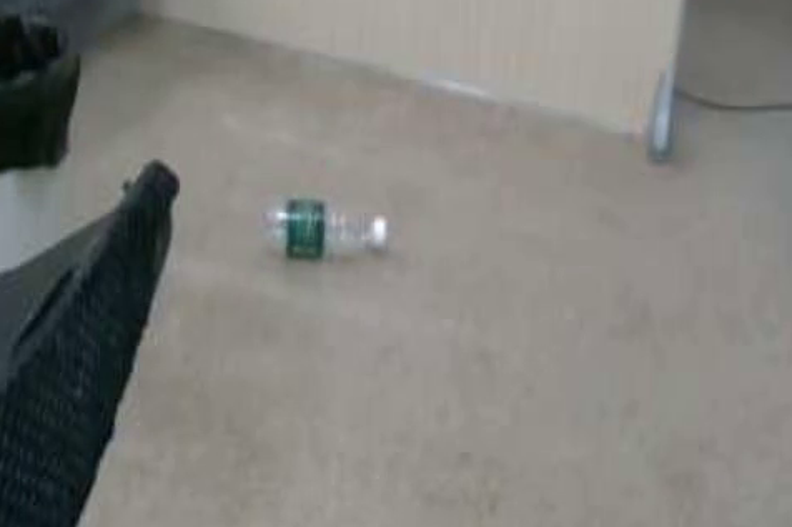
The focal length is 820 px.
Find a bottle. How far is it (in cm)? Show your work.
Location: (301, 228)
Endpoints: (267, 228), (388, 228)
Span in the image = 388 - 267 = 121 px
True span ~ 17.0 cm
Distance from the camera = focal length * true span / span in the image = 820 * 17.0 / 121 = 115.2 cm
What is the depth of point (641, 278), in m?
1.253
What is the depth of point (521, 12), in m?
1.765
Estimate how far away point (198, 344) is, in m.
0.954
